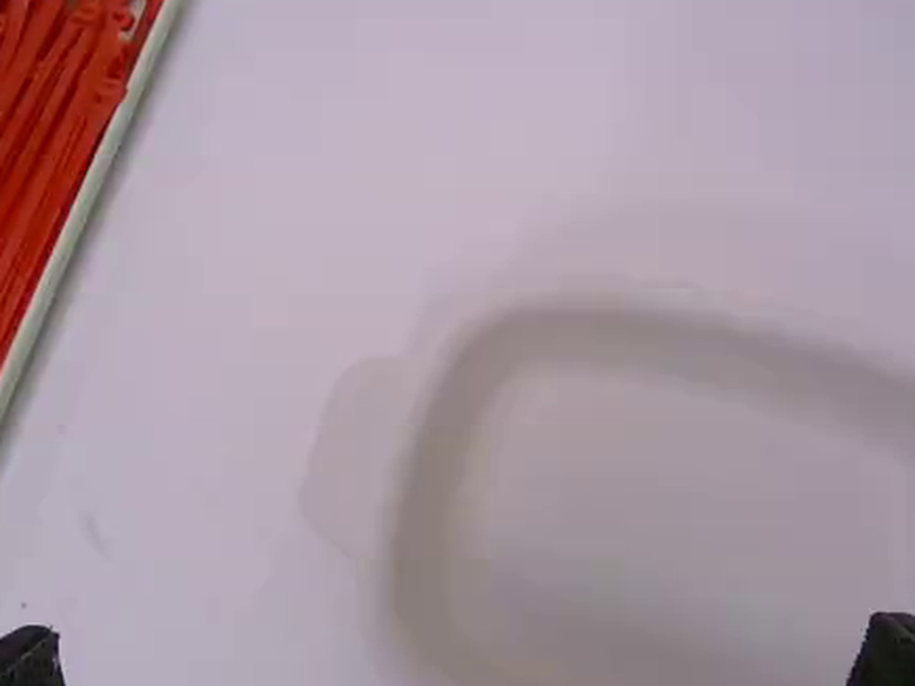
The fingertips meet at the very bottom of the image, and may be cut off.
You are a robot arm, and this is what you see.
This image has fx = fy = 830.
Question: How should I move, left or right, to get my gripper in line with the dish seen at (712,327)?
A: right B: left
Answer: A

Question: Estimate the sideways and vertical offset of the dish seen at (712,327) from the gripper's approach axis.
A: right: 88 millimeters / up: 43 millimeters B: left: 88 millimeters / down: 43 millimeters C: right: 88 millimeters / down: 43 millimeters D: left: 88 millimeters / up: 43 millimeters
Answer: C

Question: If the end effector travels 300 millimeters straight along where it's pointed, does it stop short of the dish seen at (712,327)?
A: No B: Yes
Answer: A

